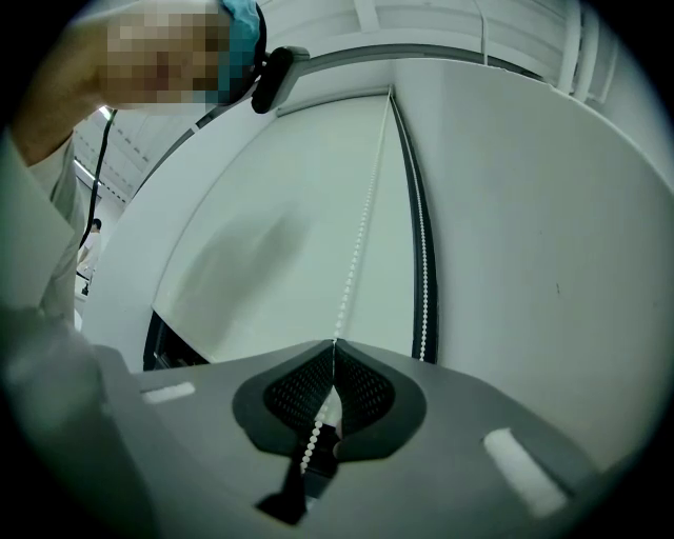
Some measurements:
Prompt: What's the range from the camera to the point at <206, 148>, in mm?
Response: 477 mm

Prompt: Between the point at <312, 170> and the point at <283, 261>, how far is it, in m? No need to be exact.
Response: 0.25 m

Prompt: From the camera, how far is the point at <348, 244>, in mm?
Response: 234 mm

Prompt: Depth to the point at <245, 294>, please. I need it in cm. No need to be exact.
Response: 23 cm

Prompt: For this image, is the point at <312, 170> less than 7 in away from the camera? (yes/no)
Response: no

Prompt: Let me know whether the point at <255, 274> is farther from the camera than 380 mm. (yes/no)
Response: no

